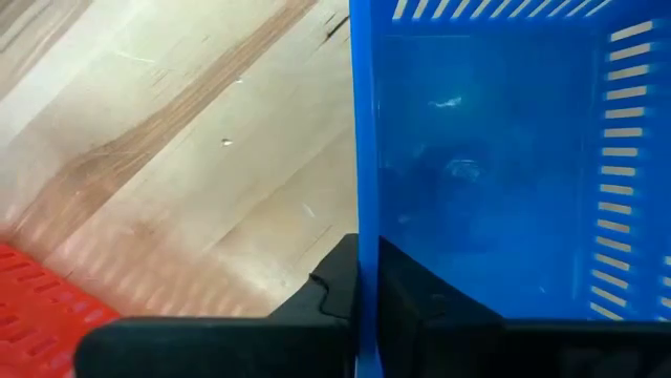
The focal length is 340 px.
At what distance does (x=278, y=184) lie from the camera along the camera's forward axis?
14.2 cm

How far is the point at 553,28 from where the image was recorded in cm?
13.2

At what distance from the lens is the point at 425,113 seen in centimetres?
13.7

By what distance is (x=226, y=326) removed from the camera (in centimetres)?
3.5

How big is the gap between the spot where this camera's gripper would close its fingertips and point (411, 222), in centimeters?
4.2

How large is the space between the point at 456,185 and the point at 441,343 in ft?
0.33

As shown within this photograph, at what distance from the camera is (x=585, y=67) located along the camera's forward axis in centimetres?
13.5

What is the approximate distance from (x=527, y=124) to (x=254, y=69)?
0.371ft

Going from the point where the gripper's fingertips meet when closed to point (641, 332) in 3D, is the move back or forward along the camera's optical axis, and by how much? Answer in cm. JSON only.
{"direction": "back", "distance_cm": 7.4}

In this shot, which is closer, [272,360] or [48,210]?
[272,360]

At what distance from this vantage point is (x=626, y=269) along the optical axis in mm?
137

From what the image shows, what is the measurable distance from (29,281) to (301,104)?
13.1cm

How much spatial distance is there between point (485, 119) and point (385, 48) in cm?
5.0

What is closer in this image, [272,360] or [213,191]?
[272,360]

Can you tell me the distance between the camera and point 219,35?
0.438 feet

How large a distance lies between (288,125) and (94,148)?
0.269ft

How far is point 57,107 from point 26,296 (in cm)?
7.5

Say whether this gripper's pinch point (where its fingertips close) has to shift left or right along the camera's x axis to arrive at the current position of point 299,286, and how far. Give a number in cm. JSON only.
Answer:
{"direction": "left", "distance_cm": 2.7}

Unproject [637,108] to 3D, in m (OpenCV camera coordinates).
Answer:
(0.114, -0.032, 0.128)

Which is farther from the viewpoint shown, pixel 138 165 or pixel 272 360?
pixel 138 165

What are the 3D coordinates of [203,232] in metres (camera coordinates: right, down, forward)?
(-0.057, 0.017, 0.145)

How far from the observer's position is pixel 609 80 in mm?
135

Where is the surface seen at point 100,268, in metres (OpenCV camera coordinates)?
(-0.105, 0.033, 0.148)

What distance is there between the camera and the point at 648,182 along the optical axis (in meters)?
0.13

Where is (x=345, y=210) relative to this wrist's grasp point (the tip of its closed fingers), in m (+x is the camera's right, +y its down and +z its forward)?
(-0.007, -0.011, 0.033)
